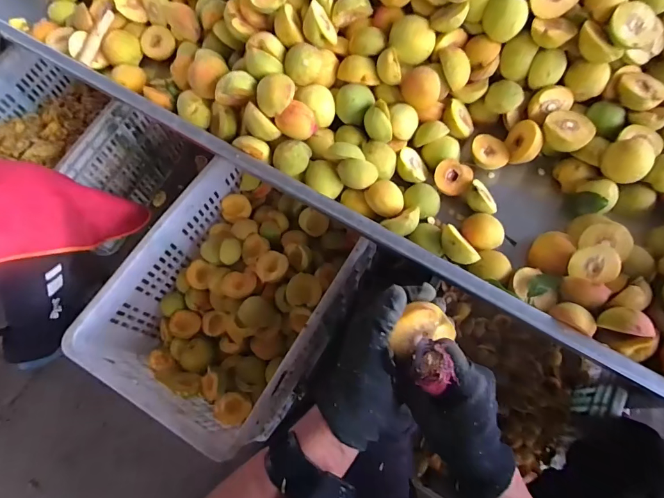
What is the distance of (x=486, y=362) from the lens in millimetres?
717

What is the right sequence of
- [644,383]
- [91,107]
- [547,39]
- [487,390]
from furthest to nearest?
[91,107]
[547,39]
[644,383]
[487,390]

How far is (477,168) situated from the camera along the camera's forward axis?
1.989 ft

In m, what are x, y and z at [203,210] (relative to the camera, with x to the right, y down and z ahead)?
(-0.268, -0.081, 0.830)

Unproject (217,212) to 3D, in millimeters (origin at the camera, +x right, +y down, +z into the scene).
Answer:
(-250, -81, 869)

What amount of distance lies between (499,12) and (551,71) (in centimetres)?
11.7

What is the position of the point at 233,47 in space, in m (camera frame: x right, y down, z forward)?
(-0.162, -0.335, 0.654)

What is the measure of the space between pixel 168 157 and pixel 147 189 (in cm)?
10.2

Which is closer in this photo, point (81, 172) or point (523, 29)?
point (523, 29)

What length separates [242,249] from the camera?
31.97 inches

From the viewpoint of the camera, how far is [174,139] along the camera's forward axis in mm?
1062

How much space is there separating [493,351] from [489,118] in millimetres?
420

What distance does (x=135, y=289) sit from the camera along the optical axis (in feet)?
2.53

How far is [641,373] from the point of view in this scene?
41.1 centimetres

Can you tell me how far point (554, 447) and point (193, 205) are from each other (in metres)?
0.80

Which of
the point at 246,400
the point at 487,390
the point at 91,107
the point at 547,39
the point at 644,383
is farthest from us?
the point at 91,107

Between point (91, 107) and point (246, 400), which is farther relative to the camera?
point (91, 107)

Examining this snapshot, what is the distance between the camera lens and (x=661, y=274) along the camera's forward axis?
1.590 feet

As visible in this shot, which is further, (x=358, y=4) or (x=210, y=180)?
(x=210, y=180)

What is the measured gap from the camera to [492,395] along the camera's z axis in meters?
0.35

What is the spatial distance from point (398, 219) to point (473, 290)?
0.14m

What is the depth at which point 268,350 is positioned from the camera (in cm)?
78.7

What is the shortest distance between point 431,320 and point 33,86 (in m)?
1.18
